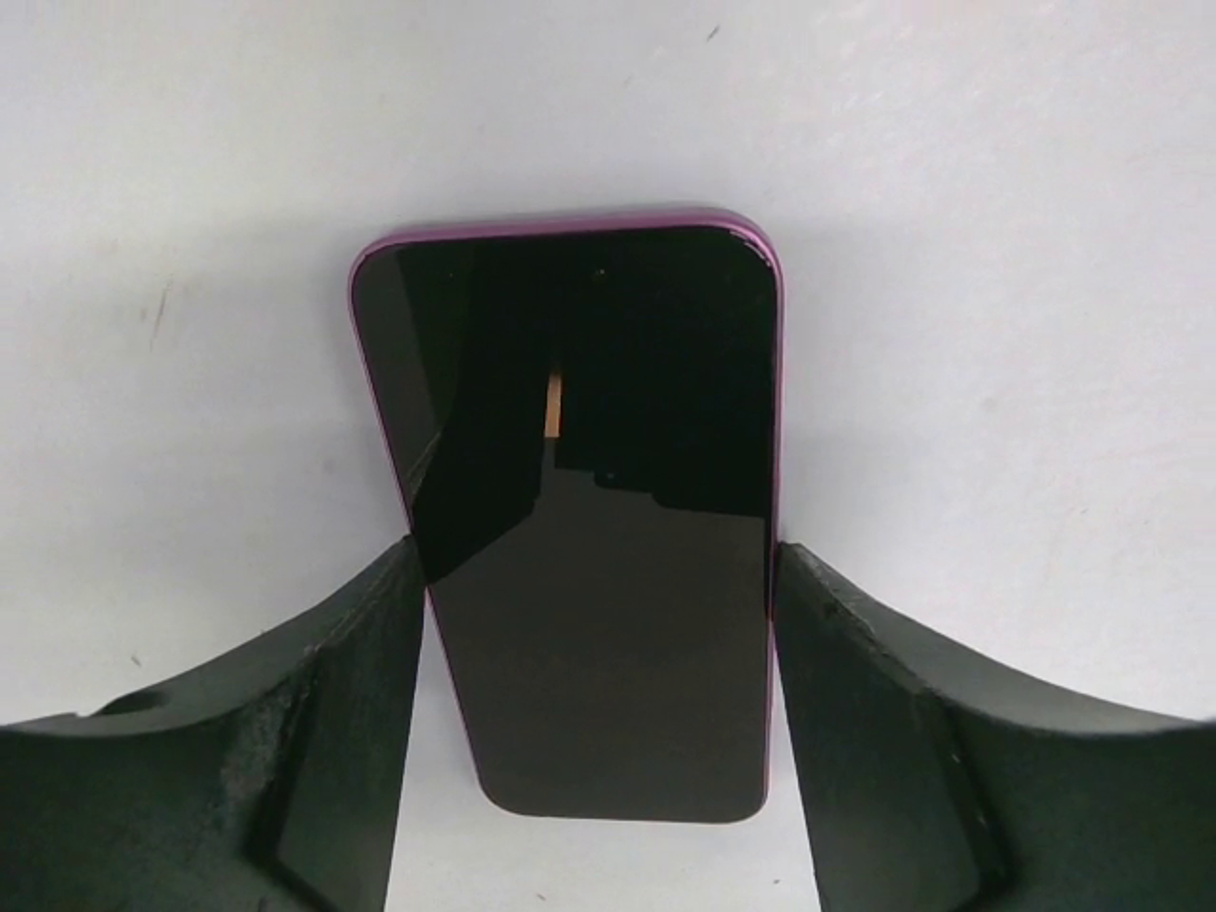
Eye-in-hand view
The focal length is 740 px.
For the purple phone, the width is 6.9 centimeters.
